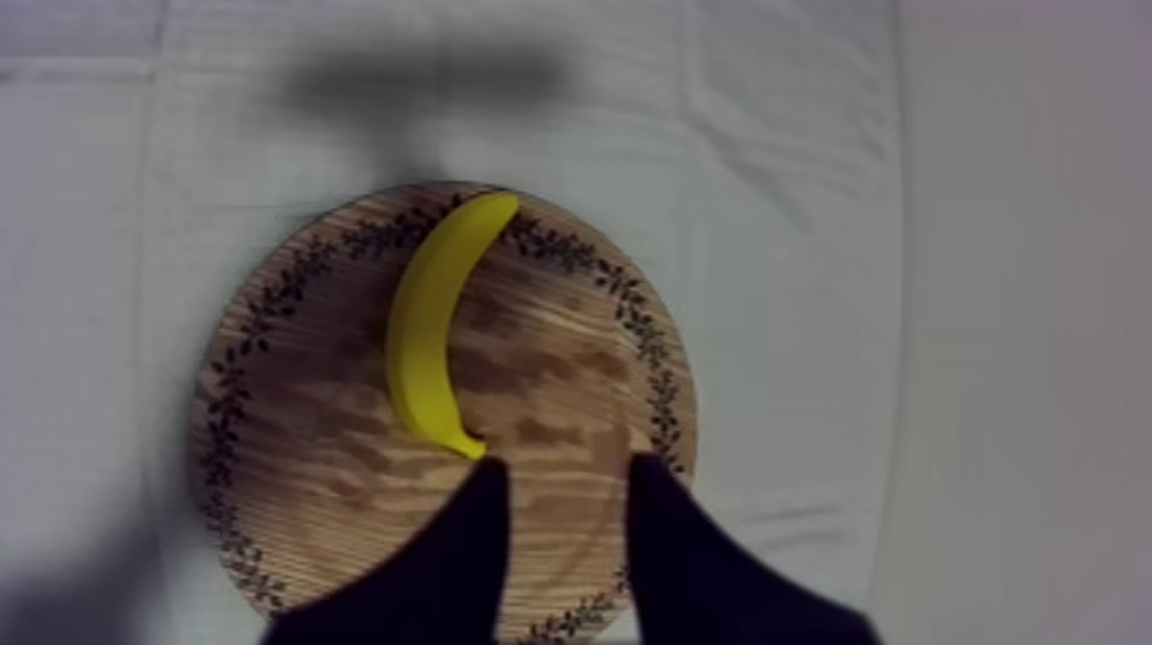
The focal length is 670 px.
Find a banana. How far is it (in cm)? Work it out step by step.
Pixel: (434, 278)
Edges: (429, 438), (461, 204)
Size in pixels = sqrt((461 - 429)^2 + (438 - 204)^2) = 236 px
True size ≈ 12.4 cm
Distance from the camera = focal length * true size / size in pixels = 670 * 12.4 / 236 = 35.2 cm
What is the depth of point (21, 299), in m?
0.269
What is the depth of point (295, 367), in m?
0.332
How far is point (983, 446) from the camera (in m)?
0.438
